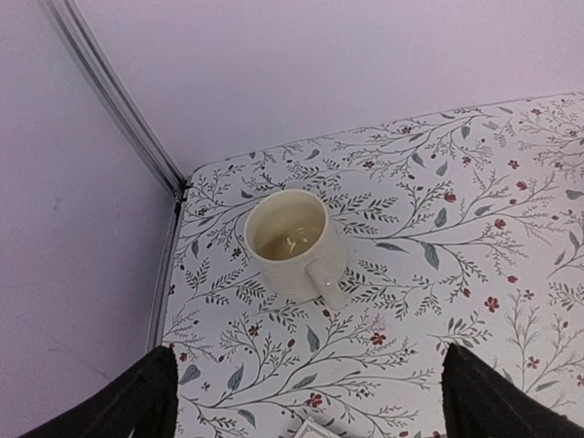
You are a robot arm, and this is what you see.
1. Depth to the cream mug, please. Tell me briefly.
Along the camera's viewing axis, the cream mug is 39.9 cm out.
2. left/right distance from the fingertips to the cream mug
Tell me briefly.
Taken left-right from the claw, the cream mug is located 1.7 cm to the left.
